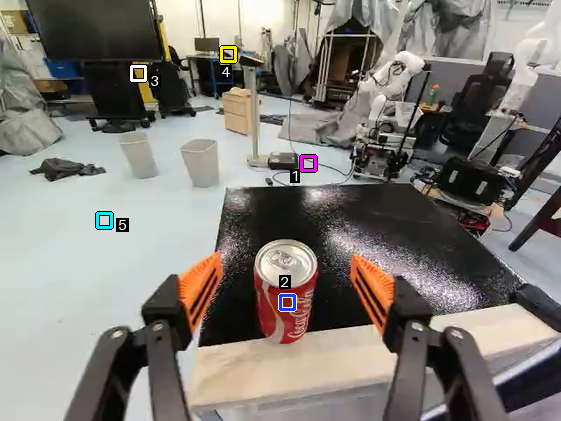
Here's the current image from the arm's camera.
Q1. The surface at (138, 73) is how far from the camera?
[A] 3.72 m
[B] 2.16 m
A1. [A]

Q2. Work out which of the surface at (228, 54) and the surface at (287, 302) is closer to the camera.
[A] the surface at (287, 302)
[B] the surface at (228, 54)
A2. [A]

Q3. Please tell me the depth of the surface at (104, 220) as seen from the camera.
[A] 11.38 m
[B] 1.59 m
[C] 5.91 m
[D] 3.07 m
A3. [B]

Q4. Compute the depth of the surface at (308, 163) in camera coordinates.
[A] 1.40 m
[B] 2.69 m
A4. [B]

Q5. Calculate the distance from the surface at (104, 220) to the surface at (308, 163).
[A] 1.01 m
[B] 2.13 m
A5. [B]

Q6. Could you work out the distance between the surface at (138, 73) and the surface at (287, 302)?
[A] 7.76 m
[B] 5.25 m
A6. [B]

